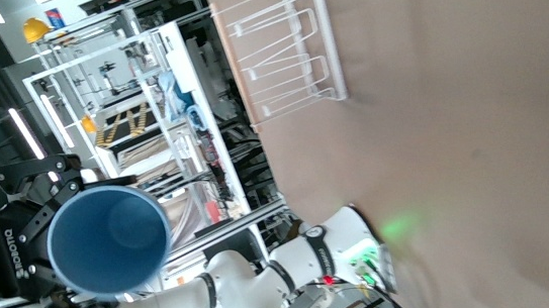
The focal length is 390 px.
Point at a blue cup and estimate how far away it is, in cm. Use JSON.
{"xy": [109, 235], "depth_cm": 29.7}
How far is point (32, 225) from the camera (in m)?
0.316
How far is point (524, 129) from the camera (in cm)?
44.2
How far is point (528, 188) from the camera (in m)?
0.472
